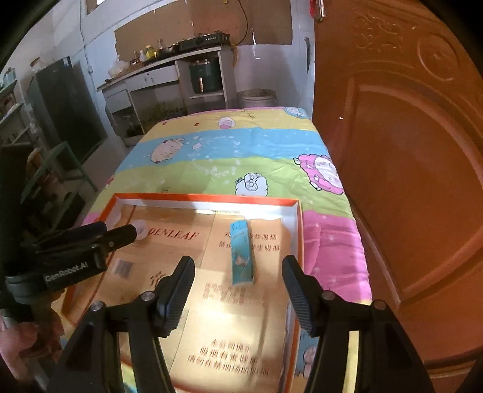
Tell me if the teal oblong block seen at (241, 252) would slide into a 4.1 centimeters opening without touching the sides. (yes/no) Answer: yes
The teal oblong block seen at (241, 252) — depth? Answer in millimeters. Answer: approximately 203 millimeters
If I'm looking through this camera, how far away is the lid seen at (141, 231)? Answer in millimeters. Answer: approximately 245 millimeters
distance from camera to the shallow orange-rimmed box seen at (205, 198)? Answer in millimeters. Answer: approximately 243 millimeters
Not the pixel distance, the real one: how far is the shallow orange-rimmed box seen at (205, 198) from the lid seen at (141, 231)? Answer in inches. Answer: approximately 4.4 inches
